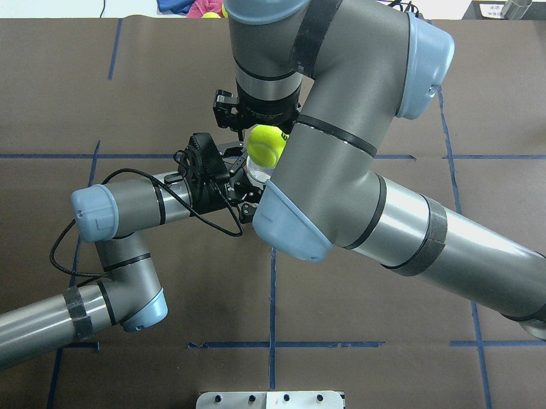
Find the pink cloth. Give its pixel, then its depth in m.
(201, 7), 1.159 m
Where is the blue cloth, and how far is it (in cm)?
(182, 7), 117.2 cm
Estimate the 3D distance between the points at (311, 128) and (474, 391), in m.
0.66
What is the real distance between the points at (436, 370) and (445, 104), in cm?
59.2
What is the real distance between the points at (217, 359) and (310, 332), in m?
0.18
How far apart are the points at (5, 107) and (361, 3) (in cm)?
95.0
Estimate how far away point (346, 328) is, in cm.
76.8
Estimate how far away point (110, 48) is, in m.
1.00
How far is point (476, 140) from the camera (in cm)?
91.6
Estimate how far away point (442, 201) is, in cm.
85.9
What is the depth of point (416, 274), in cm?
37.7
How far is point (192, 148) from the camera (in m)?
0.55
